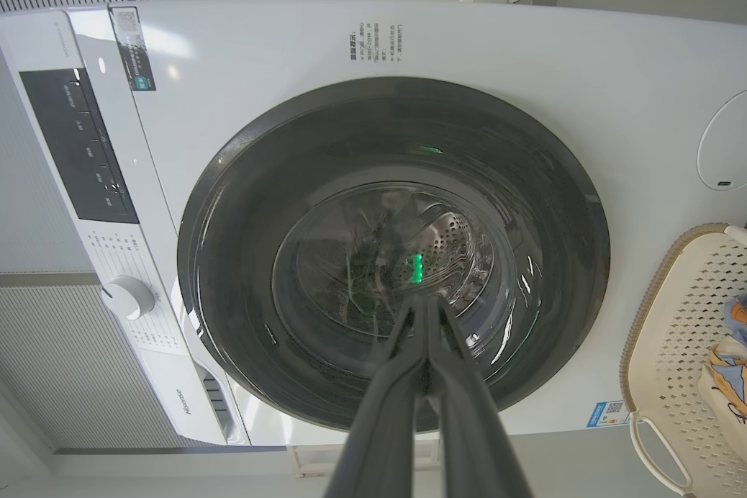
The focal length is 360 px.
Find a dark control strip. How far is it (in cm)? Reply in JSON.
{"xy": [75, 146], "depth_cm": 32.1}
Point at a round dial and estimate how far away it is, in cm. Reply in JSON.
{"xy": [127, 297], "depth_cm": 38.8}
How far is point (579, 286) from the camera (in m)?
0.392
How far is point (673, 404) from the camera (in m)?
0.455
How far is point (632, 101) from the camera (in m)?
0.337
